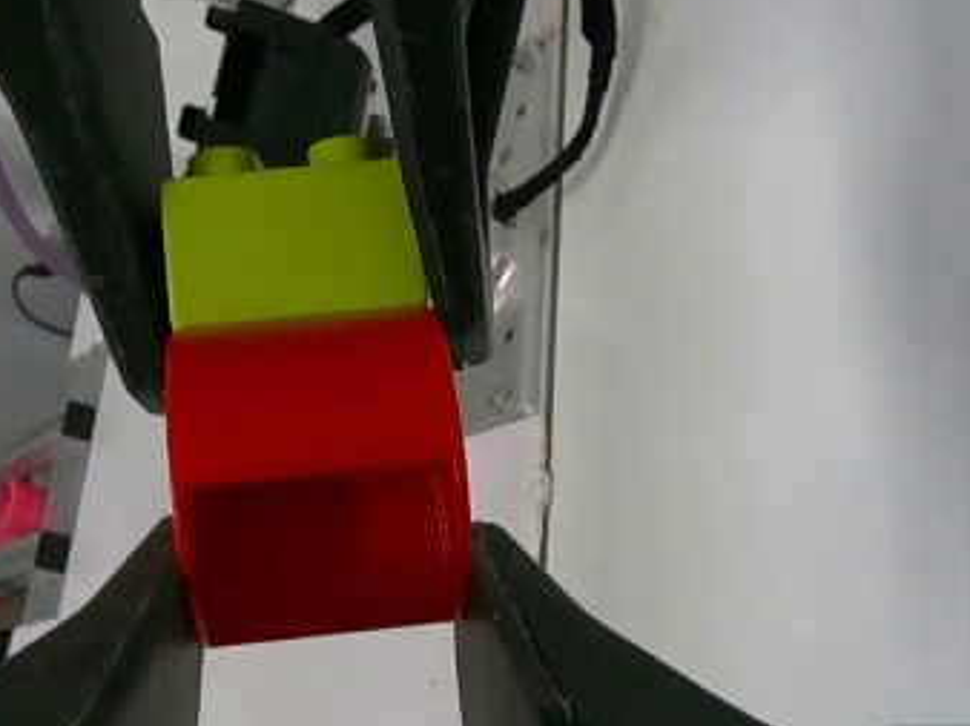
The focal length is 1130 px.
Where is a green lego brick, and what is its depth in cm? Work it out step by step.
Position in the image: (285, 245)
Endpoints: (164, 242), (413, 221)
Span in the image = √((413 - 164)² + (242 - 221)²) = 250 px
Physical span ≈ 3.1 cm
Depth = focal length · physical span / span in the image = 1130 · 3.1 / 250 = 14.0 cm
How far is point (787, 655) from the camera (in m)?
0.353
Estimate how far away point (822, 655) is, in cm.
34.4
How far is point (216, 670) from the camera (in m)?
0.634
